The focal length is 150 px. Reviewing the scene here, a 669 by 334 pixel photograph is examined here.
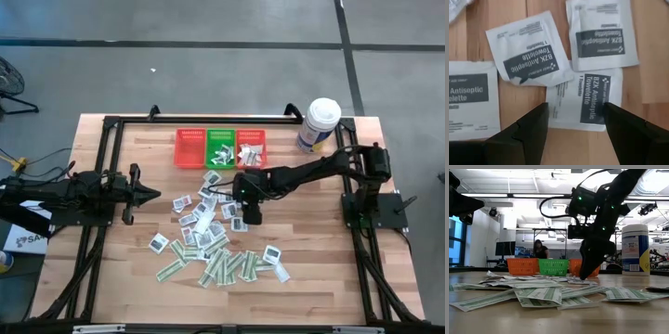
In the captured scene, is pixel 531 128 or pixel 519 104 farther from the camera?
pixel 519 104

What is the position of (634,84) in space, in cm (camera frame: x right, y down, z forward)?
(5.9, 0.1, 11.4)

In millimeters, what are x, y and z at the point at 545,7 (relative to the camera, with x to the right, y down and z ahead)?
(-10, -58, 115)

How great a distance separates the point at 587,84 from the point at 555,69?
2.7 cm

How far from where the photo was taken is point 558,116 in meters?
0.111

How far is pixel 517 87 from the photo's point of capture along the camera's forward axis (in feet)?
0.366

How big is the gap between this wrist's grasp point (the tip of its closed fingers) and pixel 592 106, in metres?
0.012

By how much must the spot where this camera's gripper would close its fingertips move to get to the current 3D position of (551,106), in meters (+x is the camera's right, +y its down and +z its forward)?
(-0.020, -0.001, 0.003)

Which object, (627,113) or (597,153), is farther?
(597,153)

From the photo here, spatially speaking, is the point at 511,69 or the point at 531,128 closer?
the point at 531,128

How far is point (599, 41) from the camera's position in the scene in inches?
4.50

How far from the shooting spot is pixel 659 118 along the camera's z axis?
114 millimetres

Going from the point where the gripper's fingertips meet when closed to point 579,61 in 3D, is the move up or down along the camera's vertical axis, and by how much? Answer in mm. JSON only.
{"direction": "up", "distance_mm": 35}

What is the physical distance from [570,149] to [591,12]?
0.106 meters

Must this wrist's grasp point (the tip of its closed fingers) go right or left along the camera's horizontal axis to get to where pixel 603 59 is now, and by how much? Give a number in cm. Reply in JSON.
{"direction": "right", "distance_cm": 2.0}

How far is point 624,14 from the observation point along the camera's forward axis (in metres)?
0.116

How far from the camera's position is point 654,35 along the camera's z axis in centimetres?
11.7

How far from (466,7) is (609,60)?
11.5cm

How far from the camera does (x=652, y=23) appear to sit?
117mm

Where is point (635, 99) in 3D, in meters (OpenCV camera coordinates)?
(0.060, 0.013, 0.114)

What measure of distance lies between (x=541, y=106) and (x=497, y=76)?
0.041 meters

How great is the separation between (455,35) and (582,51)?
0.312 ft

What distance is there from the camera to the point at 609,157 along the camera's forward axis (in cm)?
11.1

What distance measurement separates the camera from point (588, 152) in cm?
11.1

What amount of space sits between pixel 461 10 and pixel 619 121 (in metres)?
0.133
